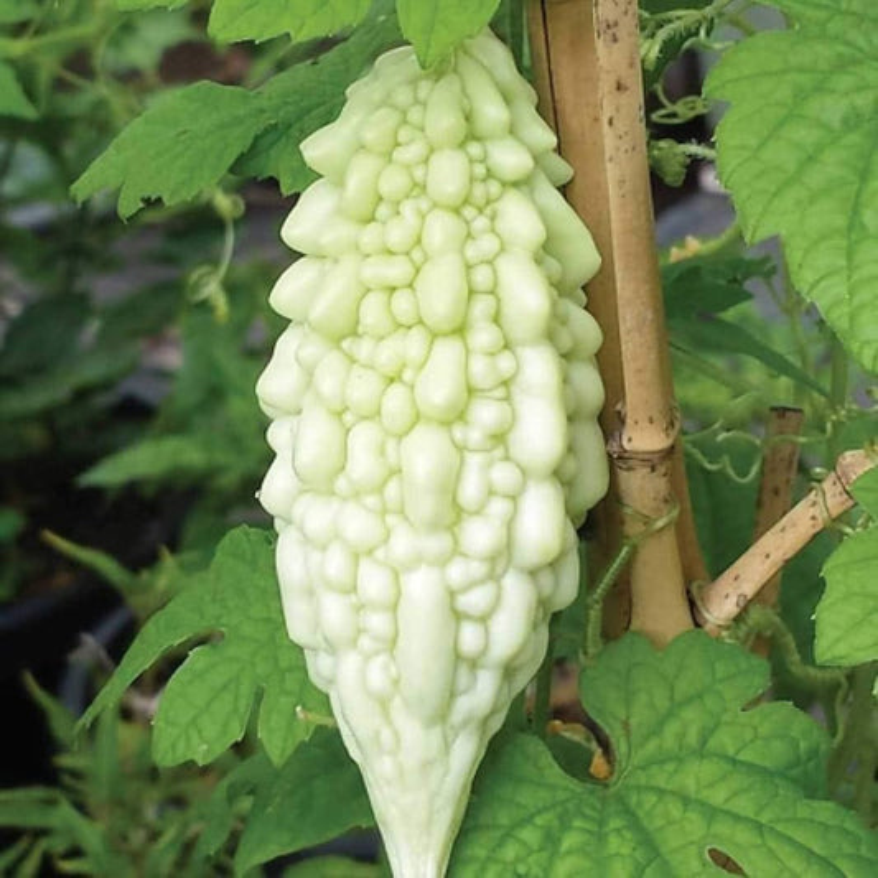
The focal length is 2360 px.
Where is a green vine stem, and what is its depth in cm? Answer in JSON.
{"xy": [611, 579], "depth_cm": 63.3}
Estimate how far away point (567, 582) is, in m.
0.57
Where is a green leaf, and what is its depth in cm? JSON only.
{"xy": [223, 663], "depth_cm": 65.1}
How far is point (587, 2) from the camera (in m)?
0.59
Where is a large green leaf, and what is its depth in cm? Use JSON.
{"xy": [229, 129], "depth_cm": 66.2}
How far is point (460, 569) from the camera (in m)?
0.56
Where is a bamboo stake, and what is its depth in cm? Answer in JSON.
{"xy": [778, 491], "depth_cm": 69.3}
